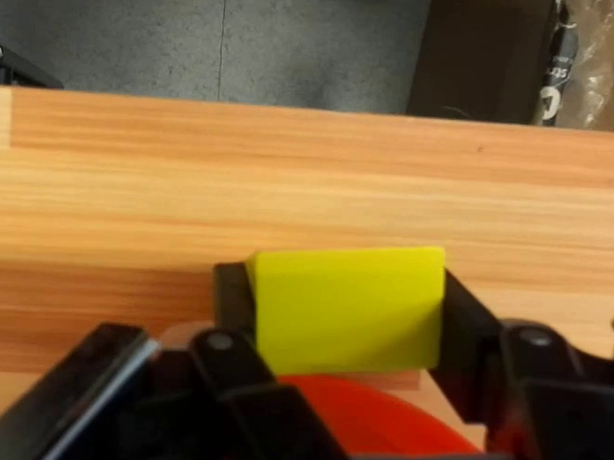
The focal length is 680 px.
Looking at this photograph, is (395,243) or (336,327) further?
(395,243)

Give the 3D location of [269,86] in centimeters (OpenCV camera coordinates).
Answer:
(-4.1, -15.6, 74.2)

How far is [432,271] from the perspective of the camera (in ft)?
0.51

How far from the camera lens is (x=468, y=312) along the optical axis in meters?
0.15

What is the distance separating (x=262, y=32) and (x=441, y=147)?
57.2cm

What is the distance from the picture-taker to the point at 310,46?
745 mm

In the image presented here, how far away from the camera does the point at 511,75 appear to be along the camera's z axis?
1.602 ft

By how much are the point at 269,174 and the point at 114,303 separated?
5.7cm

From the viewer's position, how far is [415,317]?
155 mm

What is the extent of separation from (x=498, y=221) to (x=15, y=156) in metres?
0.14

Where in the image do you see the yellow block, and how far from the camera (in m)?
(349, 311), 0.152 m

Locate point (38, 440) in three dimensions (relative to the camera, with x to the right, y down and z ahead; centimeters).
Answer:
(-3.8, 3.0, 9.2)

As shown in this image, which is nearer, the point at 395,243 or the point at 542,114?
the point at 395,243

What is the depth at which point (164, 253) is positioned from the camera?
187 mm

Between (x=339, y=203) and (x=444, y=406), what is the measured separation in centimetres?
6.5

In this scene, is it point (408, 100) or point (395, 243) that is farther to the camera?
point (408, 100)

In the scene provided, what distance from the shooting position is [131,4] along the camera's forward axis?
2.306 feet

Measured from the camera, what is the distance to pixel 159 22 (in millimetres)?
710
